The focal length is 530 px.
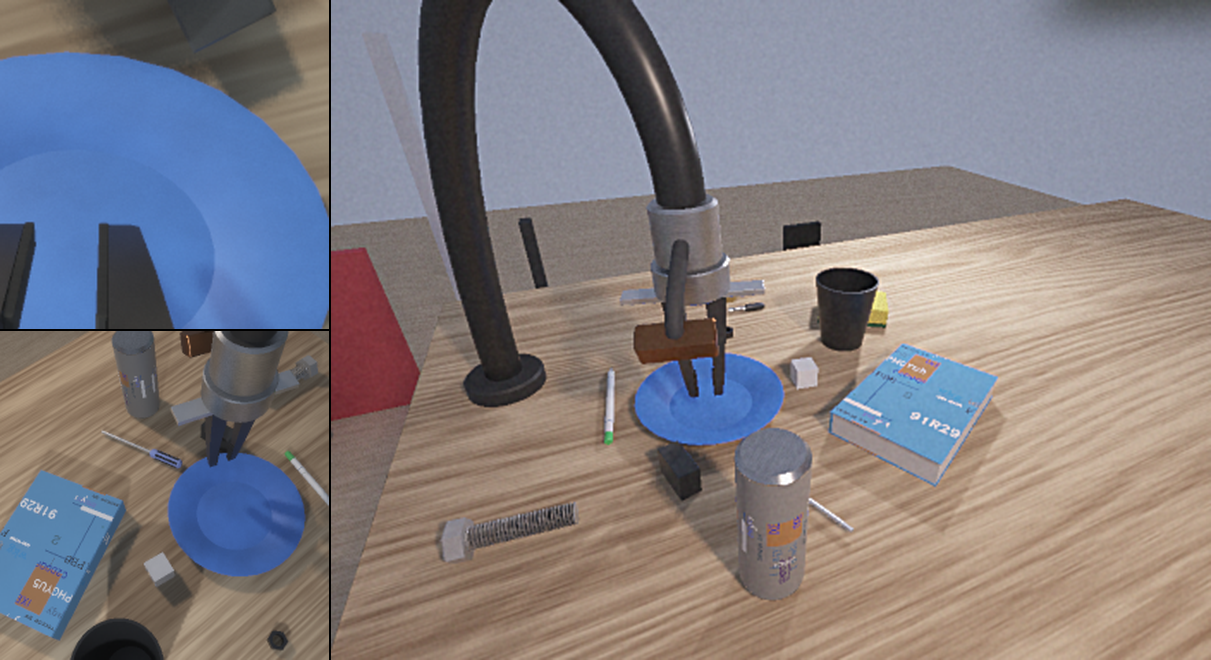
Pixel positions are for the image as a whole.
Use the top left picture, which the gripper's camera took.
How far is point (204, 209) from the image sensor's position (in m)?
0.19

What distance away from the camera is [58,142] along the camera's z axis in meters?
0.17

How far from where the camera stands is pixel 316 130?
181 millimetres

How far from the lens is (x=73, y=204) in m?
0.19

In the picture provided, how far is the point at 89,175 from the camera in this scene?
18.0 centimetres

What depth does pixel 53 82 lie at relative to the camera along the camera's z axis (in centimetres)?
15.1

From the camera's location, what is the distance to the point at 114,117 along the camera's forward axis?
6.40 inches

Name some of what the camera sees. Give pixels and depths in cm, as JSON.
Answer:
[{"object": "plate", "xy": [70, 178], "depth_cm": 18.0}]
